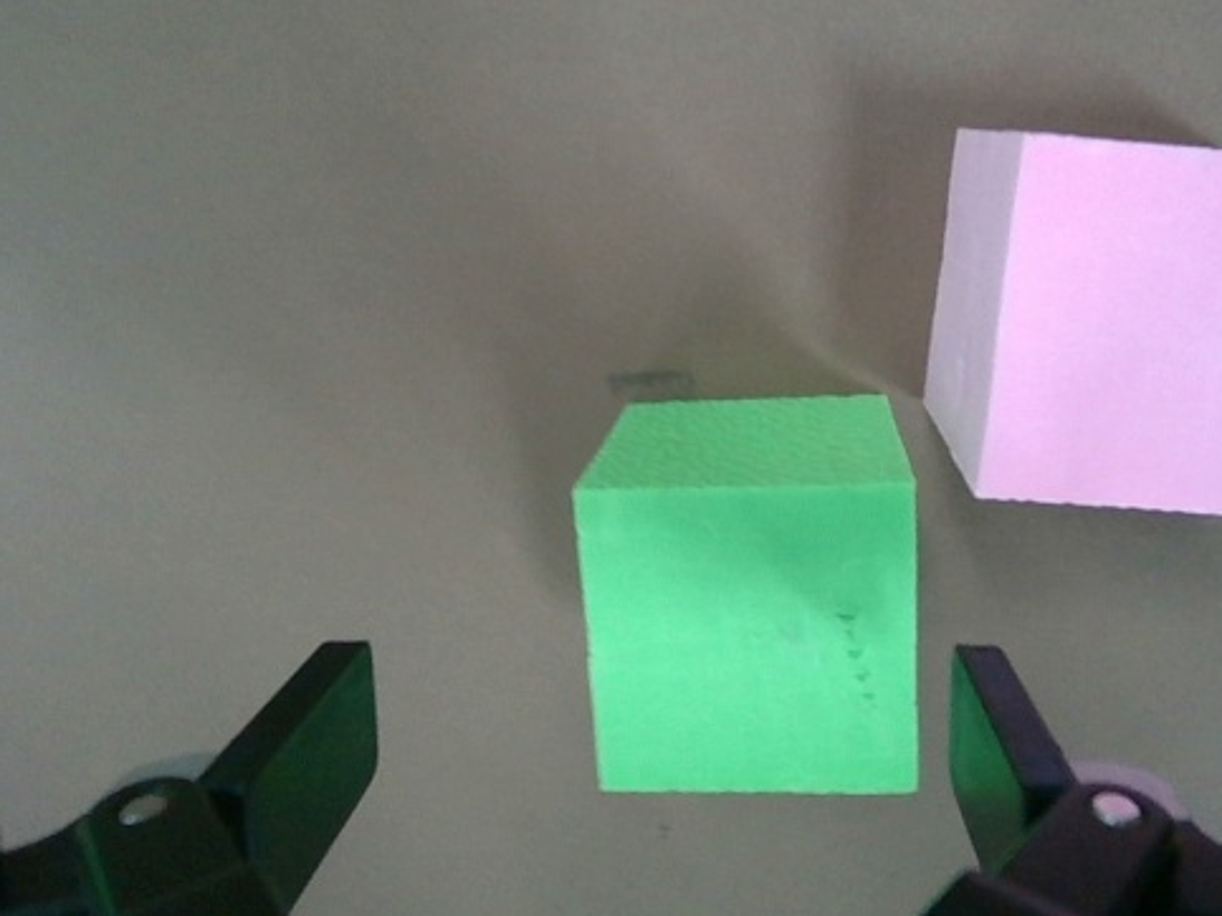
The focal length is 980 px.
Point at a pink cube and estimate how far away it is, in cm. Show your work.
Location: (1152, 307)
Edges: (1140, 507), (1171, 147)
Apparent size = sqrt((1171 - 1140)**2 + (507 - 147)**2) = 361 px
Physical size ~ 6.0 cm
Distance = focal length * physical size / apparent size = 980 * 6.0 / 361 = 16.3 cm
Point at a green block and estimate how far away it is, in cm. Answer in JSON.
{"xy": [747, 532], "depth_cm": 16.8}
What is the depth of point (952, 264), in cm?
20.6
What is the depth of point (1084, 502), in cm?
16.6
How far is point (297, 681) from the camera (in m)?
0.13
